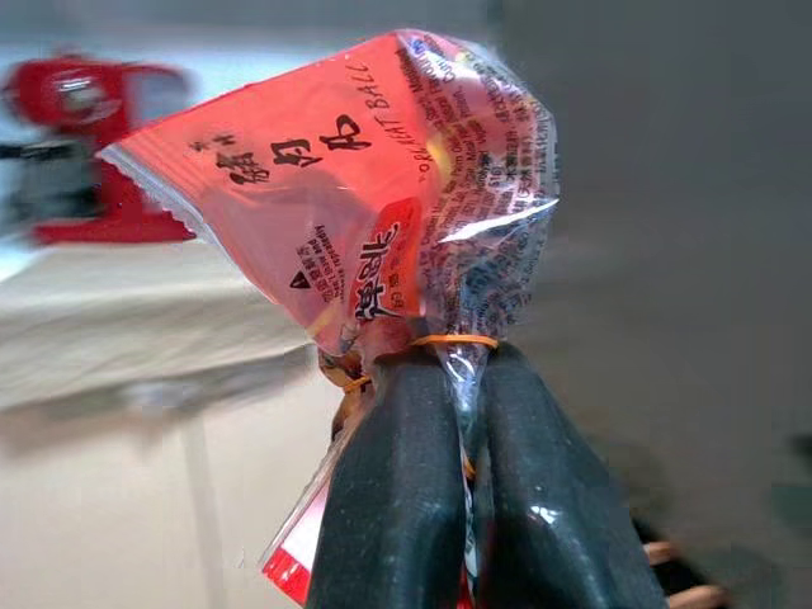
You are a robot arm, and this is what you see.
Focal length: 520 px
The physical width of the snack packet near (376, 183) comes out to 0.069 meters.
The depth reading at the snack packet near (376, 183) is 0.102 meters.
